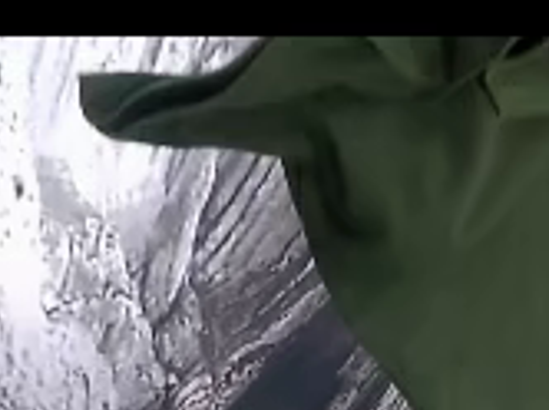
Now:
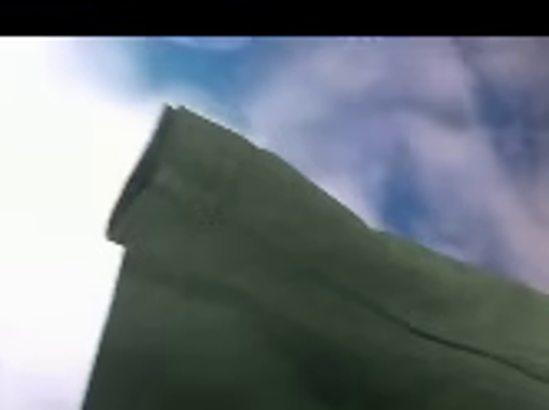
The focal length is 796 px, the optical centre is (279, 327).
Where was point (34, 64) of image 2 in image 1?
out of view
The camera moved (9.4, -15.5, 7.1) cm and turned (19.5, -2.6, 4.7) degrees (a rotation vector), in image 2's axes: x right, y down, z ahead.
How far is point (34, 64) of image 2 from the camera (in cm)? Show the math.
Match in image 1: out of view, so can't triangulate
Estimated depth ≈ 21.6 cm
